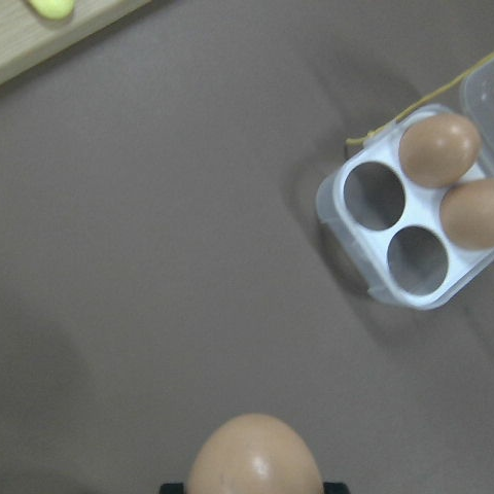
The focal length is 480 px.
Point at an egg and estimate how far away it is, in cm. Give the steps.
Location: (254, 455)
Opposite edges: (199, 453), (311, 453)
Size in pixels = 311 − 199 = 112 px
Actual size ≈ 3.6 cm
Depth = focal length × actual size / size in pixels = 480 × 3.6 / 112 = 15.4 cm
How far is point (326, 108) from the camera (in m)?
0.324
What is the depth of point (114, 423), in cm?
27.6
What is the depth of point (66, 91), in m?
0.290
